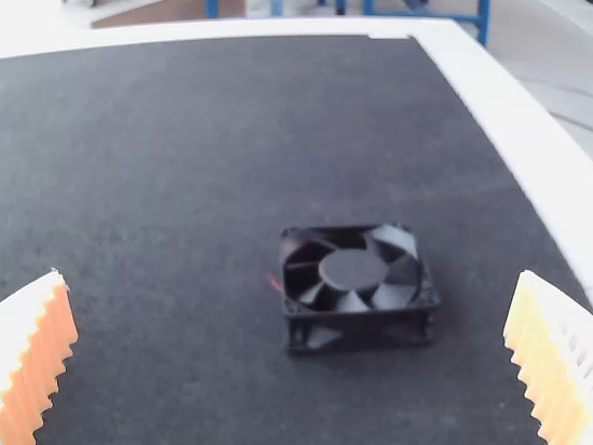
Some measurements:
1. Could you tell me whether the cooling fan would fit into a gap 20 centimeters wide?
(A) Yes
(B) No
(A)
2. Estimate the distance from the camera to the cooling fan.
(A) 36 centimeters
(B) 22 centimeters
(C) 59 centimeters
(A)
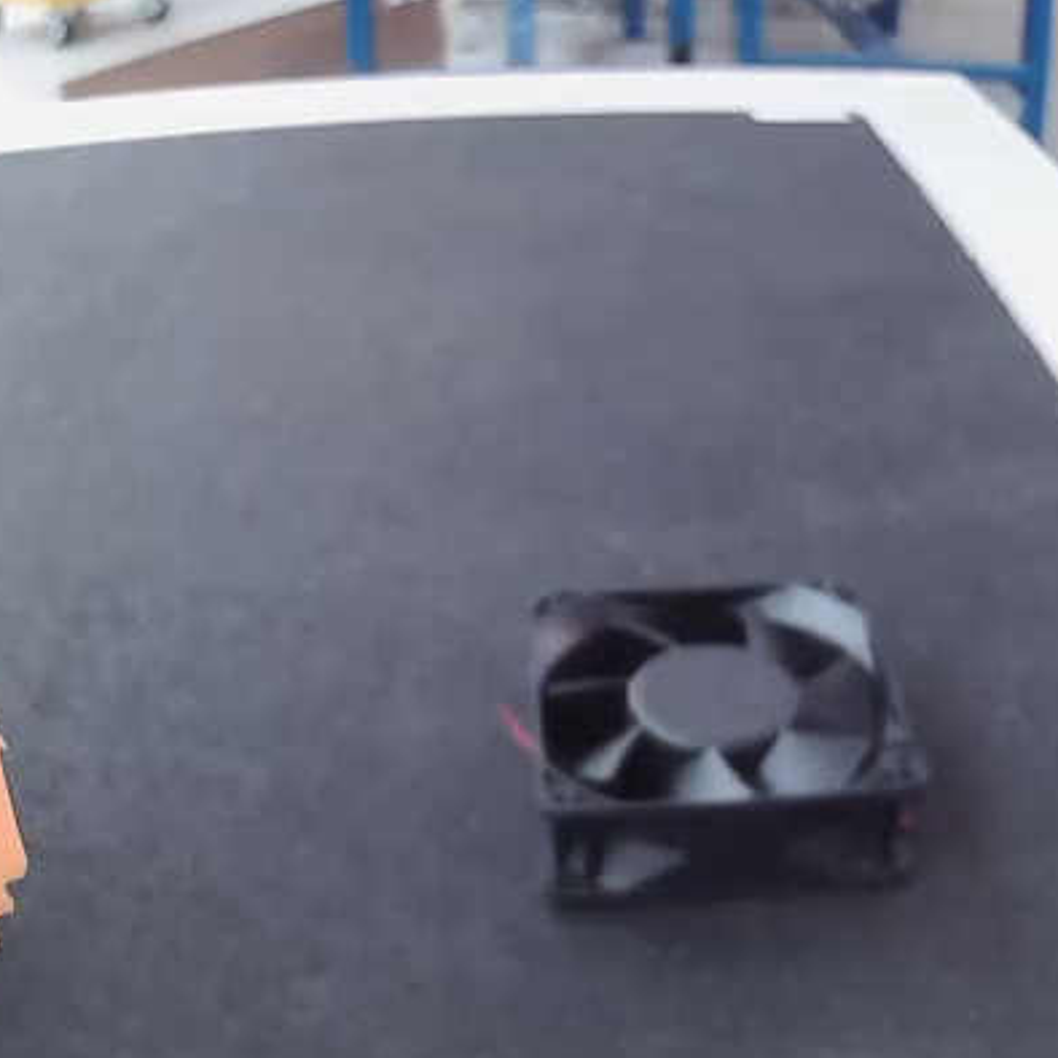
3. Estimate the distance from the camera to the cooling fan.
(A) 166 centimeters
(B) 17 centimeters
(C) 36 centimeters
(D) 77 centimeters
(C)
